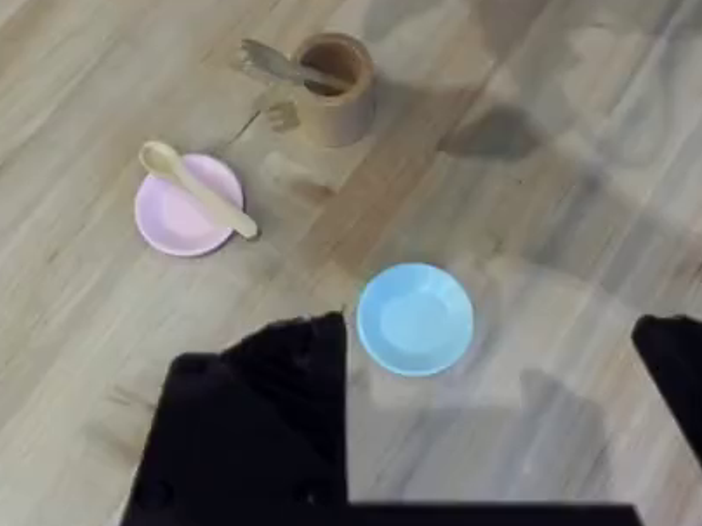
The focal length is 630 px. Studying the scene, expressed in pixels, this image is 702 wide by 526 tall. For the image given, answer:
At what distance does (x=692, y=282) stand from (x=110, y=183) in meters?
0.428

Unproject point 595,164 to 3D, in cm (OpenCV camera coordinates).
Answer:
(18.0, -7.3, 47.0)

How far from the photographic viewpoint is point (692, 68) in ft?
1.610

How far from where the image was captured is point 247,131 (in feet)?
1.609

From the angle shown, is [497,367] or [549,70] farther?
[549,70]

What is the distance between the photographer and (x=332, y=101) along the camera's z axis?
42.9cm

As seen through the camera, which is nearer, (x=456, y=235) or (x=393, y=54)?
(x=456, y=235)

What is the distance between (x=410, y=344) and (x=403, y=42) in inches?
9.59

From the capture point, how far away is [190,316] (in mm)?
447

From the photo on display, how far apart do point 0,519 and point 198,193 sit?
0.837ft

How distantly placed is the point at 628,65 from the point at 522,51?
0.267 ft

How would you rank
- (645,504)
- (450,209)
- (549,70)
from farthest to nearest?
(549,70) → (450,209) → (645,504)

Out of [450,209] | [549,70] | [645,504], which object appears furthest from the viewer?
[549,70]

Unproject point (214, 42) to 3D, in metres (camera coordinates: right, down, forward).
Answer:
(-0.110, -0.178, 0.516)

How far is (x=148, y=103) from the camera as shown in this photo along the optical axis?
502 mm

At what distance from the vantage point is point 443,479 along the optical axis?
408 mm

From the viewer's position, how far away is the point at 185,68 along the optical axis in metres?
0.510

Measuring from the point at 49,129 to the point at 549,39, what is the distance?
399 millimetres

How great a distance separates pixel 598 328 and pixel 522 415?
81 millimetres

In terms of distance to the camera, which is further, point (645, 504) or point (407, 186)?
point (407, 186)

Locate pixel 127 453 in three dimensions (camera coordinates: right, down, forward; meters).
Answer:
(-0.150, 0.128, 0.420)

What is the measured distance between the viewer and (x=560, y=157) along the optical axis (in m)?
0.473

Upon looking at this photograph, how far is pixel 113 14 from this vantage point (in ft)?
1.734
